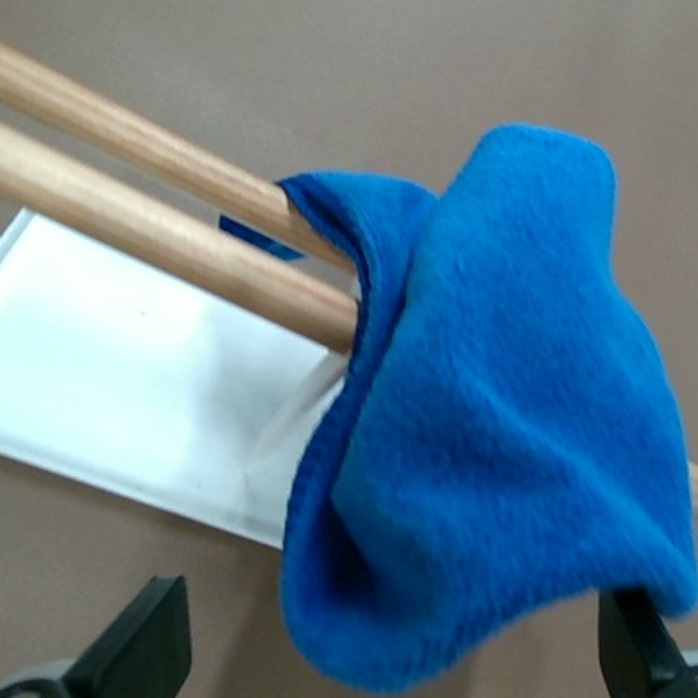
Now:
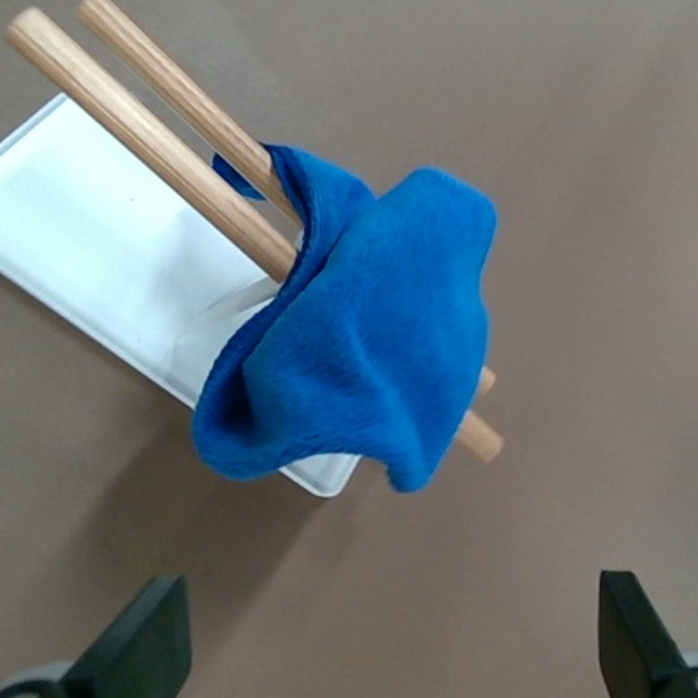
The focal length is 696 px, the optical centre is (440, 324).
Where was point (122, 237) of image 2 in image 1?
[143, 362]
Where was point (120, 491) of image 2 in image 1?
[229, 694]
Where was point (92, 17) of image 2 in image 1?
out of view
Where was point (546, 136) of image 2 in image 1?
[599, 96]
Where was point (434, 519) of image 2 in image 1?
hidden
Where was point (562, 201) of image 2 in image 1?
[644, 161]
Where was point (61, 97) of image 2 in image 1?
[23, 218]
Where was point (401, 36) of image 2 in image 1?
[400, 36]
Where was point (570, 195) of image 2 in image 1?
[649, 153]
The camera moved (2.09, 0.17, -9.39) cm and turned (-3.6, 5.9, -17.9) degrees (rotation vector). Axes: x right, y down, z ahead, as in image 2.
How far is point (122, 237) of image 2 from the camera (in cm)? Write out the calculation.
Same point in image 1: (143, 362)
Lens distortion: small
Corrected for the turn = (143, 362) rotated by (3.6, -5.9, 17.9) degrees = (64, 210)
Parallax in x = 64 - 122 = -58 px
Pixels from centre = 64 - 440 = -376 px
Depth = (focal length * move right - pixels from centre * move ahead) / parallax = (696 * 2.09 - (-376) * (-9.39)) / (-58) = (1454.64 - 3530.64) / (-58) = -2076 / (-58) = 35.8 cm
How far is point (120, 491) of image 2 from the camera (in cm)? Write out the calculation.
Same point in image 1: (229, 694)
Lens distortion: small
Corrected for the turn = (229, 694) rotated by (3.6, -5.9, 17.9) degrees = (56, 561)
Parallax in y = 561 - 491 = 70 px
Pixels from centre = 561 - 324 = 237 px
Depth = (focal length * move down - pixels from centre * move ahead) / parallax = (696 * 0.17 - 237 * (-9.39)) / 70 = (118.32 - (-2225.43)) / 70 = 2343.75 / 70 = 33.5 cm
